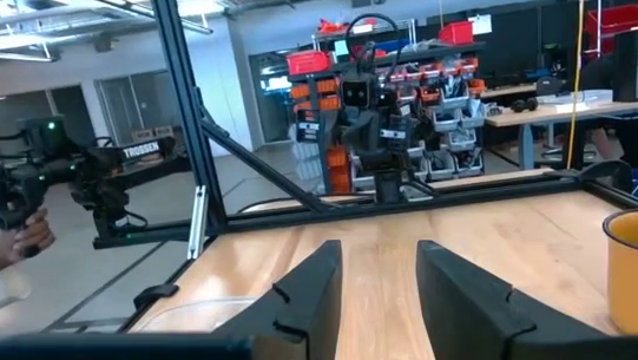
- Camera distance of point <468, 336>? Give it in m. Leave out the unit.
= 0.07
- How far back from the lens is point <482, 318>? Give it in m. Leave out the unit.
= 0.06
- Which lies at a shorter distance from the camera: point <593, 277> or point <51, 26>?
= point <593, 277>
- Point <18, 111> is how far from the camera? Give it in m. Leave out the unit.
= 5.24
- I'm wondering how far point <107, 108> is from point <477, 0>. Give it in m. Leave out the unit.
= 4.98
- What depth would a depth sensor at the camera report for point <477, 0>? Give it in m. Leave out the unit.
= 4.61
- what depth is point <107, 108> at
Give it in m. Leave out the unit.
= 5.29
